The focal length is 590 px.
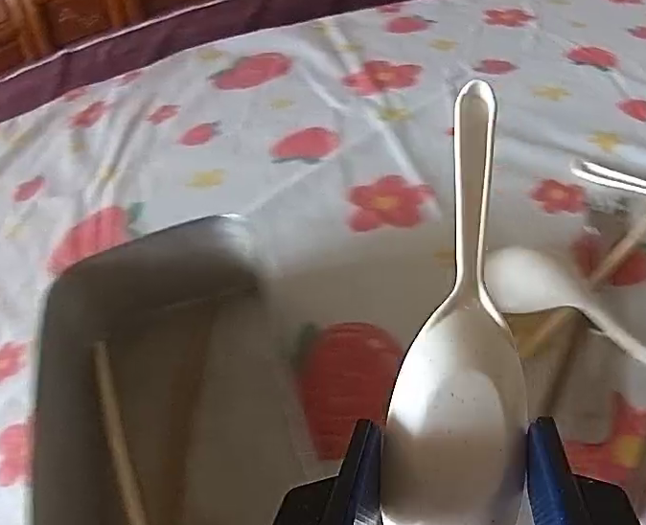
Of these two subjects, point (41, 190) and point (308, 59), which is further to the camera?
point (308, 59)

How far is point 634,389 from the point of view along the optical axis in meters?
0.24

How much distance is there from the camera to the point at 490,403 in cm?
11.3

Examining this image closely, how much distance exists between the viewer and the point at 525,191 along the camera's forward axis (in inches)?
14.09

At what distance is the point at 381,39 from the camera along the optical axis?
561 mm

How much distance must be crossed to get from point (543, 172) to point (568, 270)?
11.5 centimetres

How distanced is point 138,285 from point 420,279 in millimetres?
158

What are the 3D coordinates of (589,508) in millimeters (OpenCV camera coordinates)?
(42, 41, 83)

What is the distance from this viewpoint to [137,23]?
1.12 m

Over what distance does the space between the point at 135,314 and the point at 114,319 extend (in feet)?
0.04

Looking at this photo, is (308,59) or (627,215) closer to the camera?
(627,215)

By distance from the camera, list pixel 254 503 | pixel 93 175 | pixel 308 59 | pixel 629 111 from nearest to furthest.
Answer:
pixel 254 503
pixel 629 111
pixel 93 175
pixel 308 59

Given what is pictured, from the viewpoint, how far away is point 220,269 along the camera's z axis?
32.6 centimetres

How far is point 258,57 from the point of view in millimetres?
578

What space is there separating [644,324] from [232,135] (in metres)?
0.34

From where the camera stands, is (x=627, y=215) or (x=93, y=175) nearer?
(x=627, y=215)

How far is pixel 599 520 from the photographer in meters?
0.08

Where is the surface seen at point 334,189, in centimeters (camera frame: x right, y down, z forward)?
(0.7, -4.9, 39.3)

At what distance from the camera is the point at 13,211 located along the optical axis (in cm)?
47.0

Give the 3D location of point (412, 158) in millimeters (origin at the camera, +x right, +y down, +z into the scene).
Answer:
(61, -72, 402)

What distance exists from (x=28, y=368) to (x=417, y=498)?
11.97 inches

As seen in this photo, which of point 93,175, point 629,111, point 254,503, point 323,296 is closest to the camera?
point 254,503

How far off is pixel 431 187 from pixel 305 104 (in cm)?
16.3
